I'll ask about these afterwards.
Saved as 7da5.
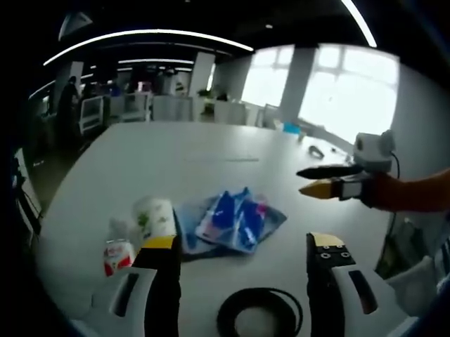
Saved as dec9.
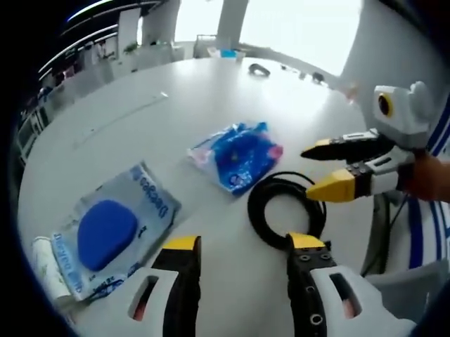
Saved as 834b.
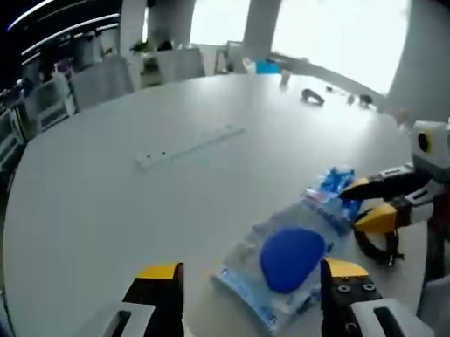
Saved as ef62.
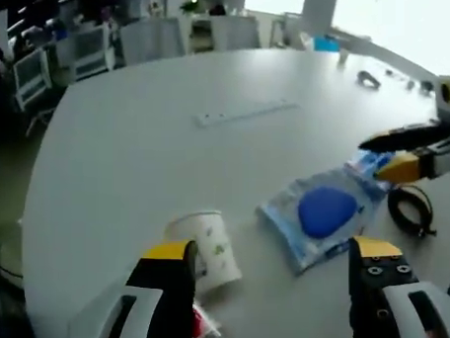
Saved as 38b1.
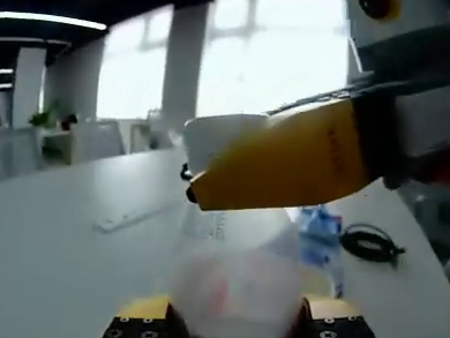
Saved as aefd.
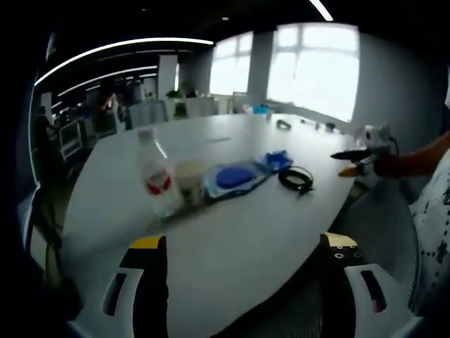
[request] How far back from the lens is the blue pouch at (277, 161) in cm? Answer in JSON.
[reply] {"result_cm": 51.3}
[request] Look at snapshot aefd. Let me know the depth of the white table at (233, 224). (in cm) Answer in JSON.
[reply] {"result_cm": 28.1}
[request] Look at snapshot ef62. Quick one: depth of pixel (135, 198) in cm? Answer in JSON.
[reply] {"result_cm": 31.8}
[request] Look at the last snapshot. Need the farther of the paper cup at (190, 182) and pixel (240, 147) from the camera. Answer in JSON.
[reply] {"result": "pixel (240, 147)"}
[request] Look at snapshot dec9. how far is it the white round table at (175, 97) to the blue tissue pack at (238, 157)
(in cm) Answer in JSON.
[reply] {"result_cm": 28.4}
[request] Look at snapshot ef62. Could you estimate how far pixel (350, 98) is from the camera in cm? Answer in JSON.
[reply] {"result_cm": 61.7}
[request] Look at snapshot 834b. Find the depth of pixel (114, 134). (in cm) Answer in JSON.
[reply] {"result_cm": 45.2}
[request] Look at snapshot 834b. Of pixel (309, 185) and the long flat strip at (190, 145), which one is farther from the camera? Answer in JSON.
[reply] {"result": "long flat strip at (190, 145)"}
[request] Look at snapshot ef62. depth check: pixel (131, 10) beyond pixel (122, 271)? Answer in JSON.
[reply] {"result": true}
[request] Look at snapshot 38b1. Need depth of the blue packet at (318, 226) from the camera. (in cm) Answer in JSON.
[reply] {"result_cm": 39.5}
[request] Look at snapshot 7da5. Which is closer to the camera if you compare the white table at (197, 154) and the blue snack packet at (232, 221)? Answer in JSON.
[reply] {"result": "blue snack packet"}
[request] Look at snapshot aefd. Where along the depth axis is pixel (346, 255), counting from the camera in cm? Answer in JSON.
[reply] {"result_cm": 6.6}
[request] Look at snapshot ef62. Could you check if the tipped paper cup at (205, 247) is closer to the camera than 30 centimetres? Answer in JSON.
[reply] {"result": true}
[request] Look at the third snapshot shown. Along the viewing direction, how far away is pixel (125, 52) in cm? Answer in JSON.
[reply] {"result_cm": 366.4}
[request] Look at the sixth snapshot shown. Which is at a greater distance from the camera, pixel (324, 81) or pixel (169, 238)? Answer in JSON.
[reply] {"result": "pixel (324, 81)"}
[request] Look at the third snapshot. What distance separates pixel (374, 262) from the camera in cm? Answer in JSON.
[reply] {"result_cm": 20.5}
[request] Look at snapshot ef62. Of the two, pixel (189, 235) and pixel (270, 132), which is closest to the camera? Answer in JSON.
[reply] {"result": "pixel (189, 235)"}
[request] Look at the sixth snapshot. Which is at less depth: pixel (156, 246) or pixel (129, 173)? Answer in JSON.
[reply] {"result": "pixel (156, 246)"}
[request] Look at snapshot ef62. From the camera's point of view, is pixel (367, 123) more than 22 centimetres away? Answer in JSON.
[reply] {"result": true}
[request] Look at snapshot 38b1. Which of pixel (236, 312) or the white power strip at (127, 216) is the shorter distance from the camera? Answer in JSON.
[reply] {"result": "pixel (236, 312)"}
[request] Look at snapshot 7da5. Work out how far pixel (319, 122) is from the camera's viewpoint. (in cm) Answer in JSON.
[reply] {"result_cm": 227.2}
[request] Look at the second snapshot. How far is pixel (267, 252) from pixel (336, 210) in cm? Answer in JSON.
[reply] {"result_cm": 13.9}
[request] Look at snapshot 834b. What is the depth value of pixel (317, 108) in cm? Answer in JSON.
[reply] {"result_cm": 74.5}
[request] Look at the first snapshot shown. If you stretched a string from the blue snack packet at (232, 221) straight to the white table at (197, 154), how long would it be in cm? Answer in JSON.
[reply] {"result_cm": 35.3}
